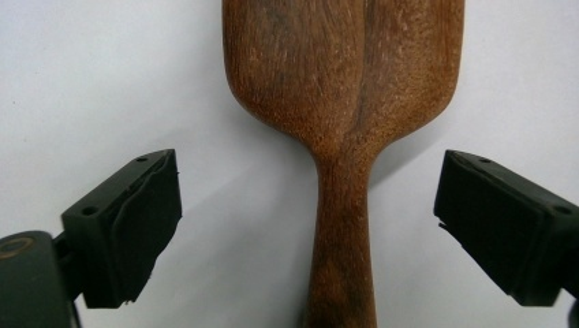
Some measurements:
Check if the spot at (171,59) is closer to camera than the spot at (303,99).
no

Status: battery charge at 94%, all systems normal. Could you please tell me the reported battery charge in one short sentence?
The battery charge is 94%.

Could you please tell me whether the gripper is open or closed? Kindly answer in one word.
Open

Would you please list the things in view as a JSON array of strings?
["wooden spatula", "two black gripper fingers", "white surface"]

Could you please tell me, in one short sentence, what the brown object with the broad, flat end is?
It is a wooden spatula.

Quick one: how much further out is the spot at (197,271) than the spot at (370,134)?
0.025 m

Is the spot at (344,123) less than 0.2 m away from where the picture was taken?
yes

